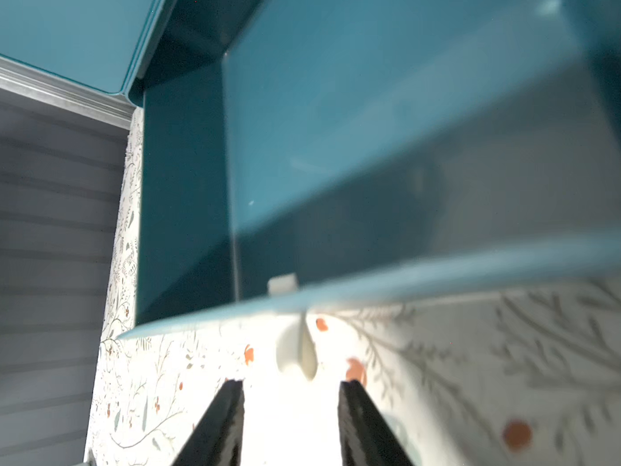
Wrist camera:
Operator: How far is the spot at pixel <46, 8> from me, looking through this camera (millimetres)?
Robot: 117 mm
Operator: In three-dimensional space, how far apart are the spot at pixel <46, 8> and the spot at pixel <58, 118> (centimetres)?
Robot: 55.3 cm
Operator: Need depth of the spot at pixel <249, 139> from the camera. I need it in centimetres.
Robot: 18.5 cm
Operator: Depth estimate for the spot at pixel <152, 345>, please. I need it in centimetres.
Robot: 30.5 cm
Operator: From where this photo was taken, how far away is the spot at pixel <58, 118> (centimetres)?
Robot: 52.6 cm
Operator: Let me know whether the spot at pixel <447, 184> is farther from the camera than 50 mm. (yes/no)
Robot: yes
